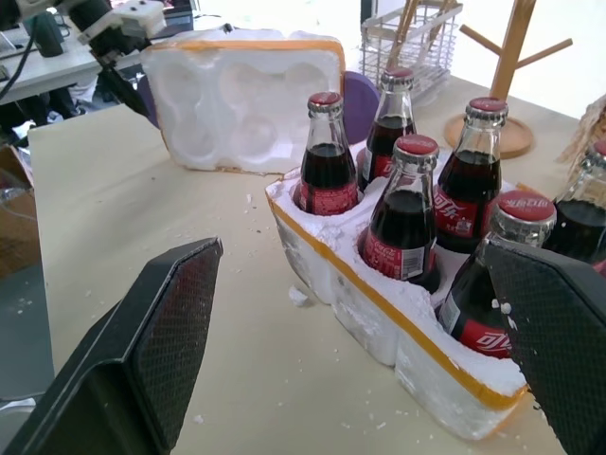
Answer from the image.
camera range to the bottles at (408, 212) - 23.8 cm
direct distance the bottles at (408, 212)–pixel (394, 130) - 12.1 cm
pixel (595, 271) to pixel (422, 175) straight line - 16.3 cm
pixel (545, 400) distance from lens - 7.4 cm
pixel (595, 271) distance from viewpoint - 7.1 cm
